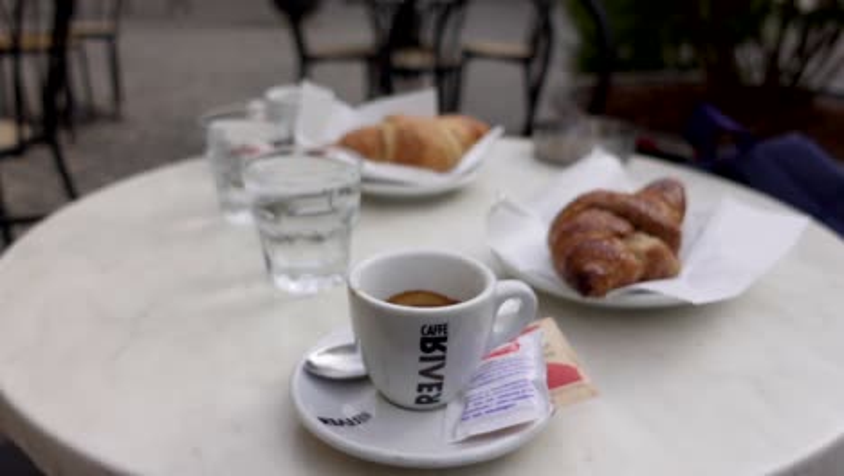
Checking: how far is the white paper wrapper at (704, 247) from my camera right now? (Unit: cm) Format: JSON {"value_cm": 69.4}
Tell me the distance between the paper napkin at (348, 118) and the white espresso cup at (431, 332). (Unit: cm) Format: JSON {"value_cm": 42.3}
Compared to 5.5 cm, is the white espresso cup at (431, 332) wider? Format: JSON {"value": true}
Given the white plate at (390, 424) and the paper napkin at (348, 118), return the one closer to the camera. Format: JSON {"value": "white plate"}
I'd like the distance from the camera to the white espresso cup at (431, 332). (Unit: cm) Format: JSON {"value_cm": 52.3}
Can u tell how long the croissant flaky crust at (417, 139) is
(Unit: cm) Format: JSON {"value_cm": 11.5}
